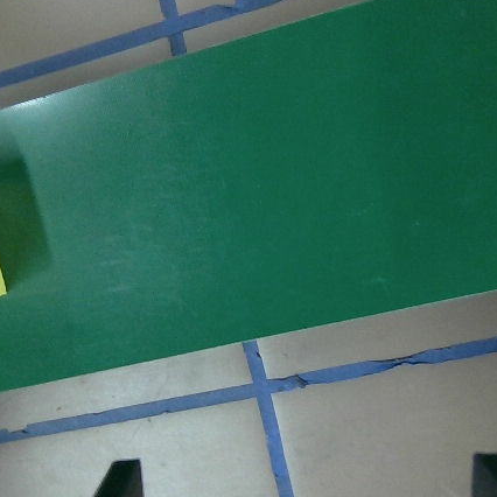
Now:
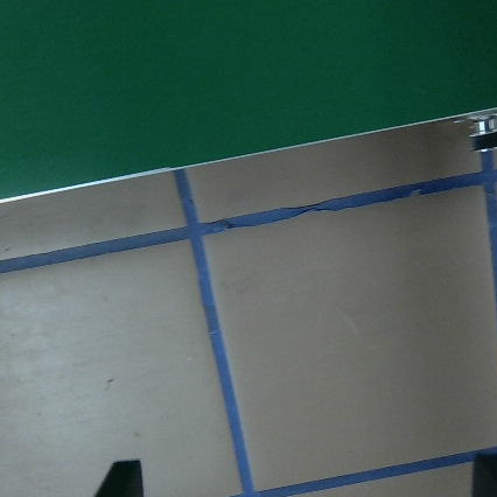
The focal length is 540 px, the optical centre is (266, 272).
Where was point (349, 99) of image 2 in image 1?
[445, 253]
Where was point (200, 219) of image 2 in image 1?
[268, 375]
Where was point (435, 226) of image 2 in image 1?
out of view
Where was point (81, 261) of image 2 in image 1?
[136, 422]
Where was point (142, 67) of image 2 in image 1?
[188, 227]
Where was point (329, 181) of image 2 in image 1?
[425, 328]
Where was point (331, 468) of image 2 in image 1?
out of view
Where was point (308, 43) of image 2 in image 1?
[388, 187]
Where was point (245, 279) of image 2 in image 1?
[324, 445]
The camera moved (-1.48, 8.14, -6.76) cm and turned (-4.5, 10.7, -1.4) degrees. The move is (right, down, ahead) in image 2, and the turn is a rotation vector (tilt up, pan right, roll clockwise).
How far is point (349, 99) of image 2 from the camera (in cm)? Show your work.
In image 1: (445, 253)
Lens distortion: small
Corrected for the turn = (445, 253) rotated by (4.5, -10.7, 1.4) degrees = (340, 215)
Parallax in y = 215 − 99 = 116 px
Pixels from centre = 215 − 272 = -57 px
Depth = (focal length × move down − pixels from centre × move ahead) ÷ parallax = (540 × 8.14 − (-57) × (-6.76)) ÷ 116 = (4395.6 − 385.32) ÷ 116 = 4010.28 ÷ 116 = 34.6 cm
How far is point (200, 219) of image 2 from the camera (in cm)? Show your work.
In image 1: (268, 375)
Lens distortion: small
Corrected for the turn = (268, 375) rotated by (4.5, -10.7, 1.4) degrees = (165, 332)
Parallax in y = 332 − 219 = 113 px
Pixels from centre = 332 − 272 = 60 px
Depth = (focal length × move down − pixels from centre × move ahead) ÷ parallax = (540 × 8.14 − 60 × (-6.76)) ÷ 113 = (4395.6 − (-405.6)) ÷ 113 = 4801.2 ÷ 113 = 42.5 cm
